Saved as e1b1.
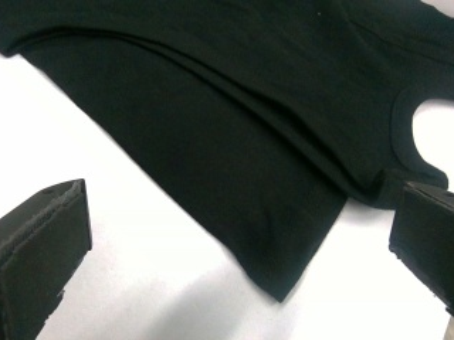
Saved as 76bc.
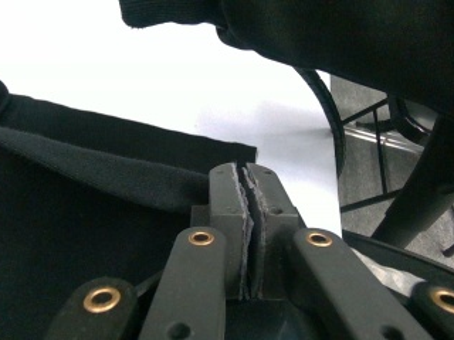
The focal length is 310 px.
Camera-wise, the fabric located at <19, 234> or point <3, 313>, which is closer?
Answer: point <3, 313>
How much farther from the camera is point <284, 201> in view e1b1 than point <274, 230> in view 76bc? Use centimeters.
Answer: 8.6
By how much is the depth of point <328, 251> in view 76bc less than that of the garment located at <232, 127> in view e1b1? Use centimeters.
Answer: 11.5
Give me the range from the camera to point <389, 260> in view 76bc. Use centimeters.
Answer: 40.9
